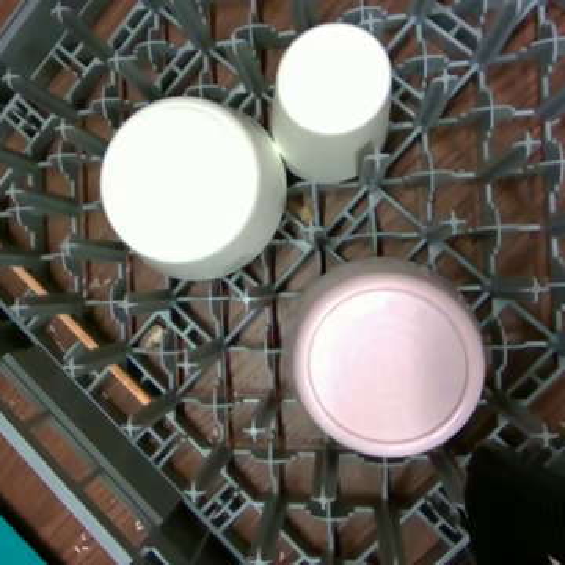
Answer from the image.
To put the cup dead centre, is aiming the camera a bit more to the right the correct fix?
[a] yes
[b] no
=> b
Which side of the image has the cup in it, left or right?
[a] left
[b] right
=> a
